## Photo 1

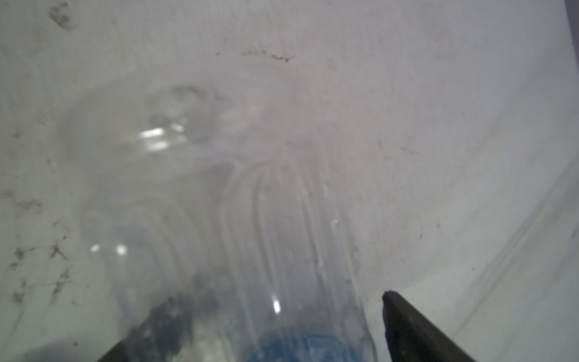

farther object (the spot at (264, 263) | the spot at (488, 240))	The spot at (488, 240).
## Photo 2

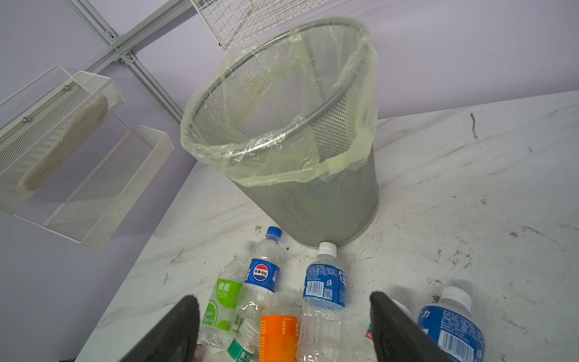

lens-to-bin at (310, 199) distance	289 millimeters.
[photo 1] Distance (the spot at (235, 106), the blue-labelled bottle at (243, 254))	65 millimeters.
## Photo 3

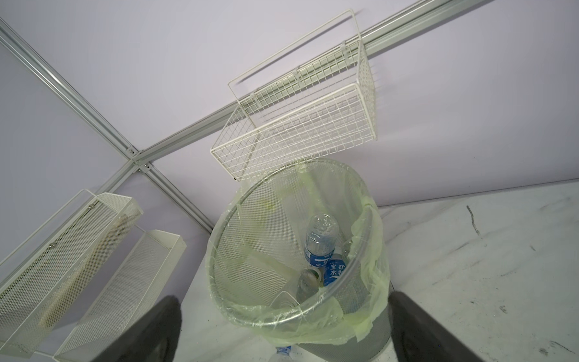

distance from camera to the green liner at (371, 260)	250 millimeters.
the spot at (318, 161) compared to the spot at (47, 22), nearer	The spot at (318, 161).
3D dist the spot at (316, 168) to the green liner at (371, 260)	183 millimeters.
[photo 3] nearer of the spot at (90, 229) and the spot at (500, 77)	The spot at (500, 77).
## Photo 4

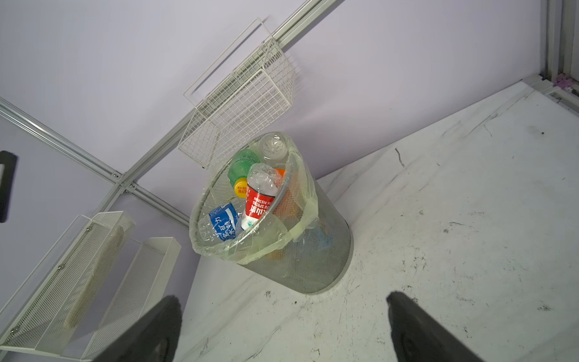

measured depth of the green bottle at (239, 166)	486 millimeters.
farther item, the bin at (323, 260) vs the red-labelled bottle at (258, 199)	The bin.
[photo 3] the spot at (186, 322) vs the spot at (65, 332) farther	The spot at (186, 322).
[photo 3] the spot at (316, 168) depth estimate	393 millimeters.
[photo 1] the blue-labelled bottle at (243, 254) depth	103 millimeters.
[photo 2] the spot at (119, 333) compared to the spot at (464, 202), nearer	The spot at (464, 202).
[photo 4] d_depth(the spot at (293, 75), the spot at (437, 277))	126 millimeters.
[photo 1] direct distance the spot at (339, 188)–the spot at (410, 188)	42 millimeters.
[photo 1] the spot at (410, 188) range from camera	123 millimeters.
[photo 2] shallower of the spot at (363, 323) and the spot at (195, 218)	The spot at (363, 323).
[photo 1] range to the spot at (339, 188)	114 millimeters.
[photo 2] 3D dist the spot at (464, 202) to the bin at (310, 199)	273 millimeters.
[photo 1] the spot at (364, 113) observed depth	117 millimeters.
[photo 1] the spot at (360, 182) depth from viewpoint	117 millimeters.
